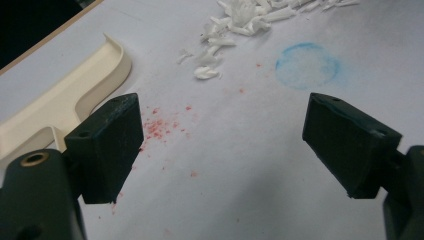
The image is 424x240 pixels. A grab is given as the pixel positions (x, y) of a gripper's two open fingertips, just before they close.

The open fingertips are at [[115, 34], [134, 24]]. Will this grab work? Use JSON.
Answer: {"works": false, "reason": "misses"}

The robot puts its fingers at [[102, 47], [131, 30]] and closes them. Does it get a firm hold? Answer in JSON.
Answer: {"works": false, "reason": "off_balance"}

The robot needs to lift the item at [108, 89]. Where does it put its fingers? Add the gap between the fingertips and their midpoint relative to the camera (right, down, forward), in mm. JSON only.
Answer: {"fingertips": [[108, 68], [141, 48]], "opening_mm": 44, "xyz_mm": [-99, -70, 245]}

